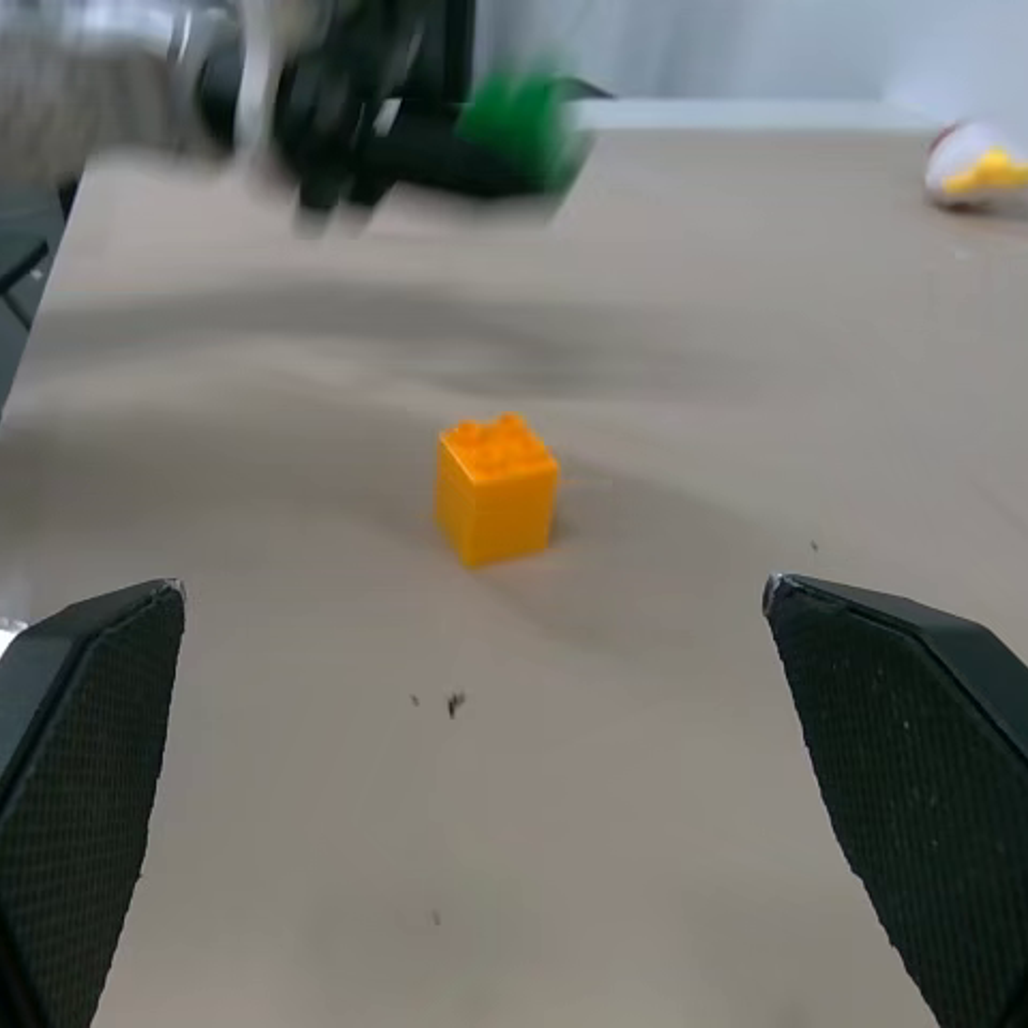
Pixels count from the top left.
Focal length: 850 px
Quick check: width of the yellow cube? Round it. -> 4 cm
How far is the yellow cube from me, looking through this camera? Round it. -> 27 cm
